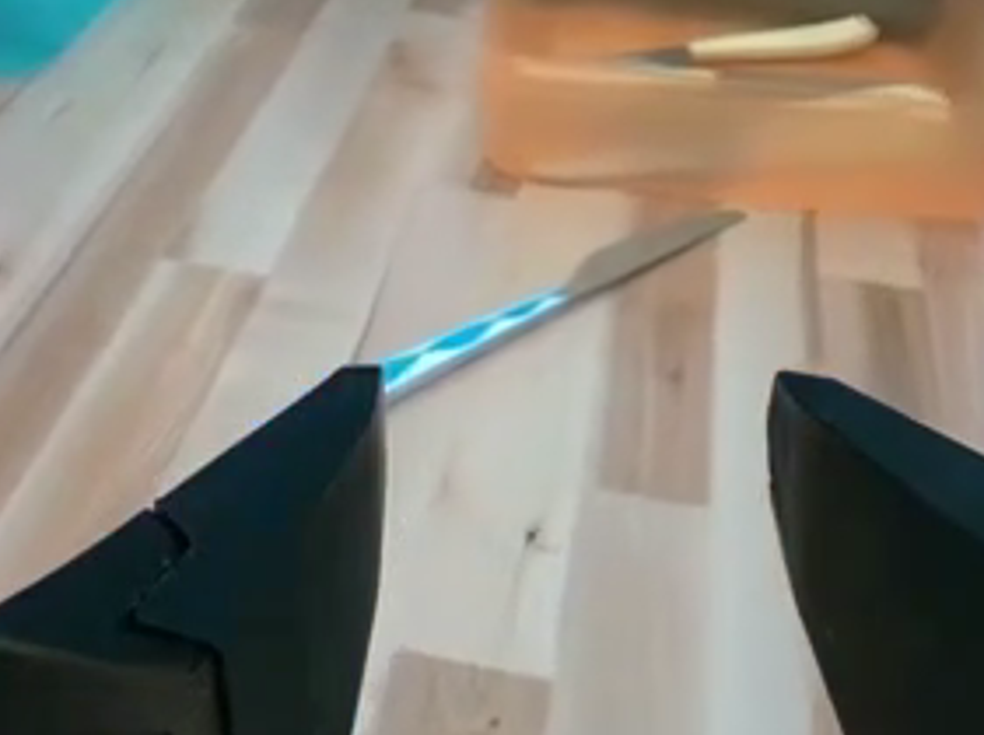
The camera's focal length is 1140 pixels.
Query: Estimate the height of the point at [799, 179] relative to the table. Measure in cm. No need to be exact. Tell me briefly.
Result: Relative to the table, the height of the point at [799, 179] is 2 cm.
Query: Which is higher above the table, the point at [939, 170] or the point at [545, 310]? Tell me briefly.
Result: Of the point at [939, 170] and the point at [545, 310], the point at [939, 170] is higher.
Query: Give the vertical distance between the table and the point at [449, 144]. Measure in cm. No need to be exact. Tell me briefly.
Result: Measured up from the table, the point at [449, 144] is at 0 cm.
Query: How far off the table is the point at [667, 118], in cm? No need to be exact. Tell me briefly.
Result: Measured up from the table, the point at [667, 118] is at 5 cm.
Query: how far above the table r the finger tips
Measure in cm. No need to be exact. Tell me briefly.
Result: The fingertips are 22 cm off the table.
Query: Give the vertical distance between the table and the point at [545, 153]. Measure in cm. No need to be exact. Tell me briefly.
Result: Measured up from the table, the point at [545, 153] is at 2 cm.
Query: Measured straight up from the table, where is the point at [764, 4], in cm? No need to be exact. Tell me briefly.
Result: Measured up from the table, the point at [764, 4] is at 2 cm.
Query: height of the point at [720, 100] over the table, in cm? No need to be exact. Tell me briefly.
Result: The point at [720, 100] is 6 cm above the table.
